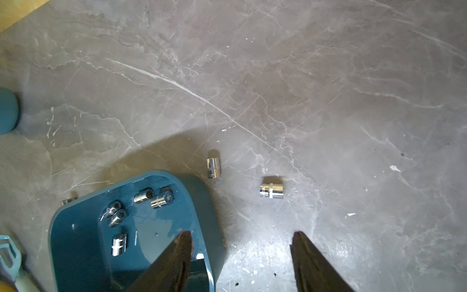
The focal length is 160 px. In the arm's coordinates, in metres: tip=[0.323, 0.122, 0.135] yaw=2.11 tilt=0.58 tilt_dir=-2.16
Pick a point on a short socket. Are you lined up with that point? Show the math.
Short socket: pixel (271, 191)
Where the gripper would land: (262, 194)
Error right in the image ≈ 0.011 m
Error up in the image ≈ 0.005 m
Image right, in the arm's axes = (cos(yaw), sin(yaw)) = (cos(2.11), sin(2.11)) = (-0.513, 0.858)
Image up, in the arm's axes = (-sin(yaw), cos(yaw)) = (-0.858, -0.513)
Move = error right × image right + error up × image up = 0.011 × (-0.513, 0.858) + 0.005 × (-0.858, -0.513) = (-0.010, 0.007) m
Goal = tip + move = (0.323, 0.122) + (-0.010, 0.007) = (0.313, 0.129) m
Distance to move = √((-0.010)² + 0.007²) = 0.012 m
Lined up (within 0.02 m)? 0.012 < 0.02, so yes
